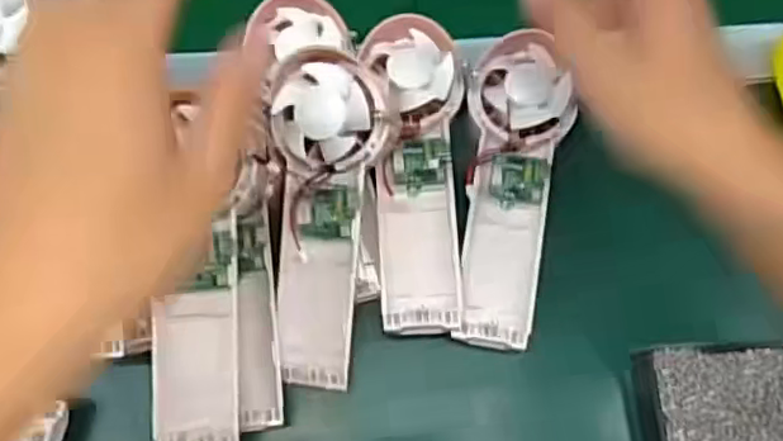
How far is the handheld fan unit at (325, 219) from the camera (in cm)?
38.9
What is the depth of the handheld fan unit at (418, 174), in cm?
41.4
